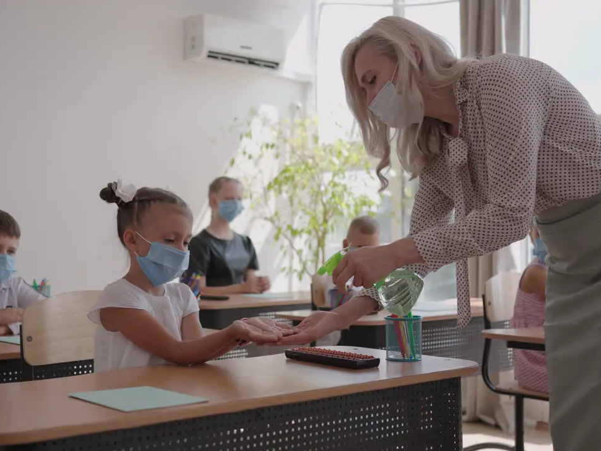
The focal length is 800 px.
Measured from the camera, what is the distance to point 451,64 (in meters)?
1.77

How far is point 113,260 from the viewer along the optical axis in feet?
17.7

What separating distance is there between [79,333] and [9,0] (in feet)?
10.3

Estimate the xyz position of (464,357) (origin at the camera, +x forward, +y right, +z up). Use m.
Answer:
(4.02, 0.82, -0.66)

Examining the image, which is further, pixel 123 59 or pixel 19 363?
pixel 123 59

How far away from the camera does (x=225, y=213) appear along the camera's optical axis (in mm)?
5113

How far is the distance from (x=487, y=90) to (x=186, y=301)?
112cm

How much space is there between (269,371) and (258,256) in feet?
15.0

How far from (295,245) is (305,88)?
1314mm

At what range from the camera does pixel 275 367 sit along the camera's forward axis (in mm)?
1855

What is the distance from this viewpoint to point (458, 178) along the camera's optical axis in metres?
1.84

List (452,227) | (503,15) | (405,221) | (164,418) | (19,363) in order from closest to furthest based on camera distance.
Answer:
(164,418), (452,227), (19,363), (503,15), (405,221)

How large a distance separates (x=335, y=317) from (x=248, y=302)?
2.13 m

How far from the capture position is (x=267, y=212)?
6.39m

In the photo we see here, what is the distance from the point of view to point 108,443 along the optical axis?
134 cm

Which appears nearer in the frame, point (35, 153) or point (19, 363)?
point (19, 363)

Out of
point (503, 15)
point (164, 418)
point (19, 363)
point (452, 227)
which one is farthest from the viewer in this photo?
point (503, 15)

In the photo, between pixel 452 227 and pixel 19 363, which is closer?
pixel 452 227

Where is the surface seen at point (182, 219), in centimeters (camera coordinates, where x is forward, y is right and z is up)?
(231, -34, 2)

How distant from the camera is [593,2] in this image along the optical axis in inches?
188

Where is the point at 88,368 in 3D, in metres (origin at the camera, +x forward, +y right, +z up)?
(2.65, -0.71, -0.48)

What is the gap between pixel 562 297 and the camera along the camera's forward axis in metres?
1.73

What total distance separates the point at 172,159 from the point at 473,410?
269 cm
